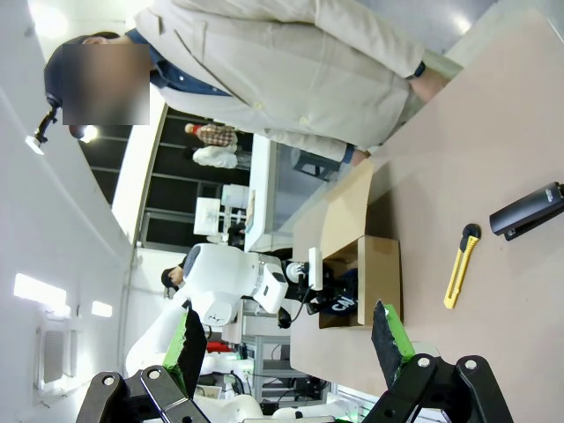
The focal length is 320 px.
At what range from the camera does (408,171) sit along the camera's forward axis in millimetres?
656

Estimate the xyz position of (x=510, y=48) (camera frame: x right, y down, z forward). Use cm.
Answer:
(37.1, -28.0, 37.1)

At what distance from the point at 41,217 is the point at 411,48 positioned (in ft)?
9.365

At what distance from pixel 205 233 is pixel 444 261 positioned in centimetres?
472.5

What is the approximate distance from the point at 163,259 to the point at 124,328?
1.546 meters

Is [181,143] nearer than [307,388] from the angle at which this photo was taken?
No

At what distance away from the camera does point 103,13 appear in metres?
3.309

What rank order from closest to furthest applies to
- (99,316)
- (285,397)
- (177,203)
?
(285,397), (99,316), (177,203)

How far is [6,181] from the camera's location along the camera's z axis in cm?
164.1

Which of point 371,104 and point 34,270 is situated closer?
point 371,104

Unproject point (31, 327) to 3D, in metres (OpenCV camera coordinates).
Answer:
(-2.024, 0.864, 1.925)

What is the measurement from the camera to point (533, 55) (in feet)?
1.075

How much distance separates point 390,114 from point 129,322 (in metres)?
5.942

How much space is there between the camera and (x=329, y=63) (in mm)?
660

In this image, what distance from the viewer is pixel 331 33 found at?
601mm

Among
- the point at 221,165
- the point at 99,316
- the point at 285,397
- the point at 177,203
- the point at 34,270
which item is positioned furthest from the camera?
the point at 177,203

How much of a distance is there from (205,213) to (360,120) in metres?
4.424

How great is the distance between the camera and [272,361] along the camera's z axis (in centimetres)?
269.0

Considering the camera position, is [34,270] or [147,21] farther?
[34,270]

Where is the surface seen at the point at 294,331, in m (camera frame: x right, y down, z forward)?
(0.050, 0.435, 1.208)

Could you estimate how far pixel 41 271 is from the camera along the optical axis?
2.217 metres

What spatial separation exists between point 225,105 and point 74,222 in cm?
300.3

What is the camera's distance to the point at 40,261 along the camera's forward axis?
7.240ft
